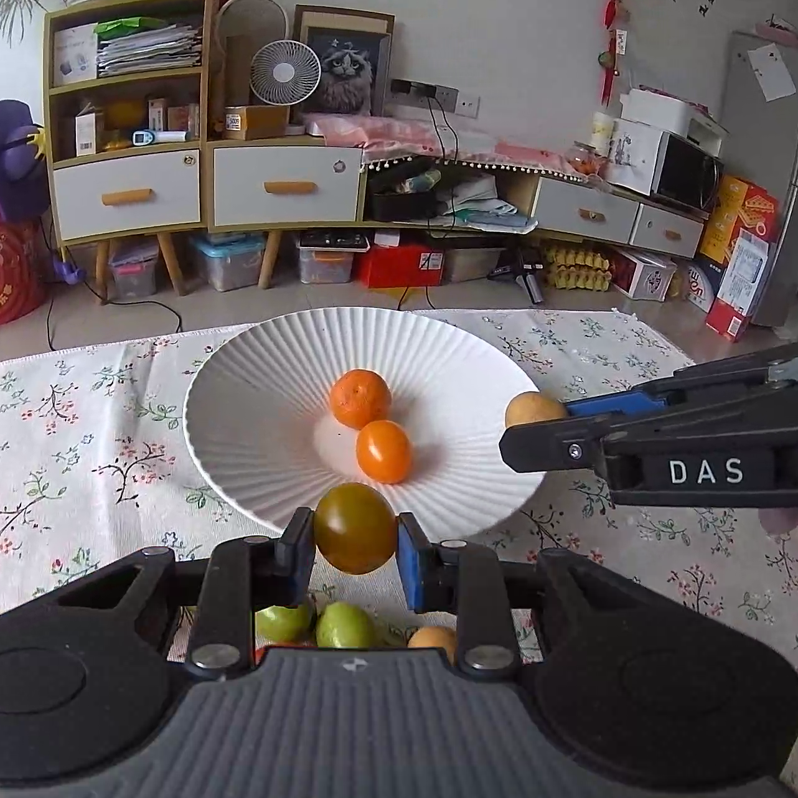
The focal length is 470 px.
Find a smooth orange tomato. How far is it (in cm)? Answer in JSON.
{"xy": [383, 445], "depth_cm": 24.5}
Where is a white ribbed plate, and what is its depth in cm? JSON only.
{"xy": [266, 442], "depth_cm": 25.9}
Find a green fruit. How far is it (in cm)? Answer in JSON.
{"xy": [345, 625], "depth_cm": 17.5}
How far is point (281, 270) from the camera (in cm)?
125.3
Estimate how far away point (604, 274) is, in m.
1.47
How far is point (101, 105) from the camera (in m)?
0.82
